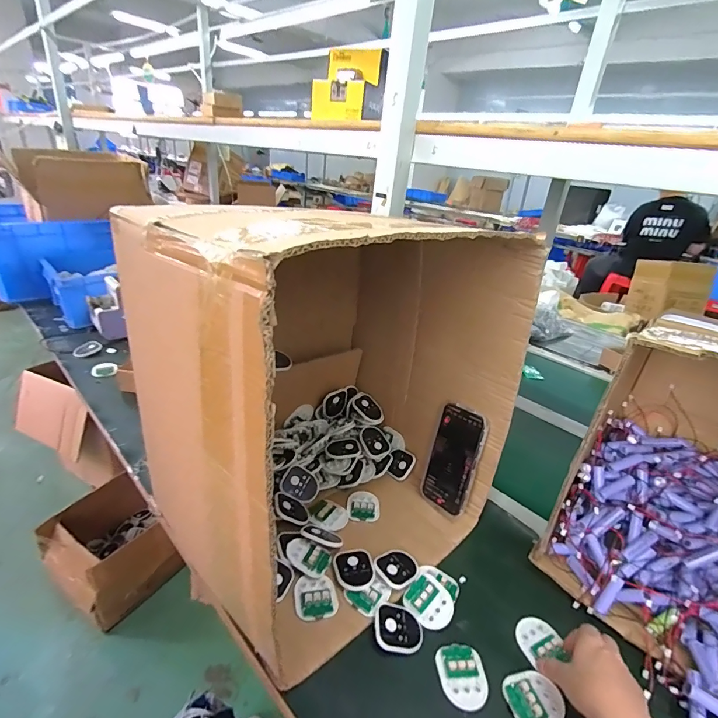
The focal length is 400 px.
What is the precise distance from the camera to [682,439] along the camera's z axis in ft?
1.99

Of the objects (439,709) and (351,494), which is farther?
(351,494)

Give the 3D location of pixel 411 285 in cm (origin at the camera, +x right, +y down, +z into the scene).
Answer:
(8.3, -11.6, 63.2)

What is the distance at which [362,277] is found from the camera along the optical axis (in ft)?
2.24

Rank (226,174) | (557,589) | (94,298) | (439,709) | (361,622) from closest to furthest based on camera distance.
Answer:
(439,709)
(361,622)
(557,589)
(94,298)
(226,174)

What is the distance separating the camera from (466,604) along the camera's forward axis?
0.50m

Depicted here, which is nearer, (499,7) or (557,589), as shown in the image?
(557,589)

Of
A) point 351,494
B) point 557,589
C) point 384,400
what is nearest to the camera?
point 557,589

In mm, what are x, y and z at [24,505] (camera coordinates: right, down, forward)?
(-1300, 570, 1550)

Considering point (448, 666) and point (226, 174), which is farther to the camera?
point (226, 174)

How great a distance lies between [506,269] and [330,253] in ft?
0.88

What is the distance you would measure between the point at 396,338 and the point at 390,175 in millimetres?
263

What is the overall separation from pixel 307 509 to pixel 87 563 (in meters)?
0.91

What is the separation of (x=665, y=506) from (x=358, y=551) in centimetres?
41.4

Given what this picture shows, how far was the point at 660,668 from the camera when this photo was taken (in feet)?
1.47

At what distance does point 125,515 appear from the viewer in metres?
1.39

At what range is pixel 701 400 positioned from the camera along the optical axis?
595 millimetres

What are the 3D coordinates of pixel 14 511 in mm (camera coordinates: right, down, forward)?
(-1318, 584, 1527)

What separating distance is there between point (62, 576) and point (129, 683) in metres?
0.34

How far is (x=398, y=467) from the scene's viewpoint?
0.68 meters

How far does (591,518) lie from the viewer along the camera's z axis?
0.55 m

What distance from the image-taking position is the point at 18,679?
1028mm

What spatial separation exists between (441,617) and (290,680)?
18.4cm
